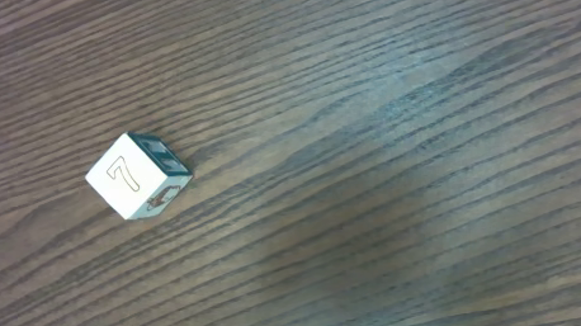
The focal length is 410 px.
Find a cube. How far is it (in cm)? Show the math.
Pixel: (137, 176)
Edge pixels: (110, 205), (167, 147)
Apparent size = √((167 - 110)² + (205 - 147)²) = 81 px
True size ≈ 3.9 cm
Distance from the camera = focal length · true size / apparent size = 410 · 3.9 / 81 = 19.7 cm
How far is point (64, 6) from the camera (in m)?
0.215
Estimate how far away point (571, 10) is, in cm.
19.2
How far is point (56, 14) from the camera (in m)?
0.216
